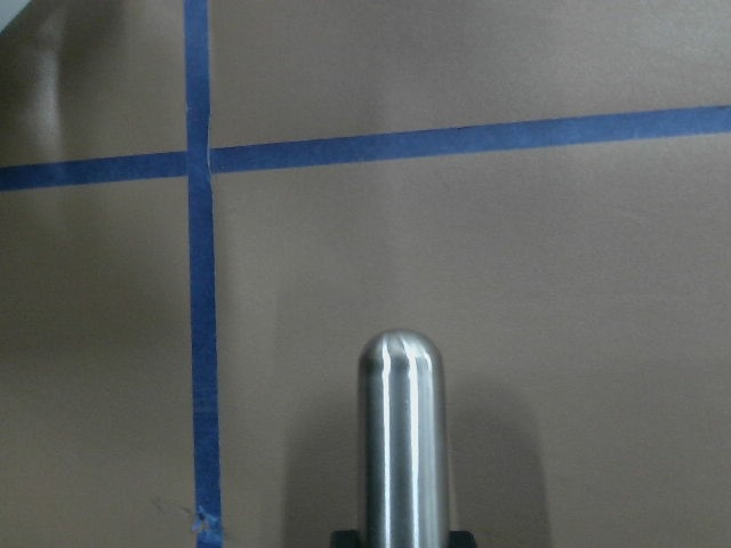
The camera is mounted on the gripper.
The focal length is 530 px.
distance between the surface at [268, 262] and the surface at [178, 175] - 5 cm
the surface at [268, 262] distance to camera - 20 cm
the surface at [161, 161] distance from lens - 20 cm
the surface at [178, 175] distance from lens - 20 cm
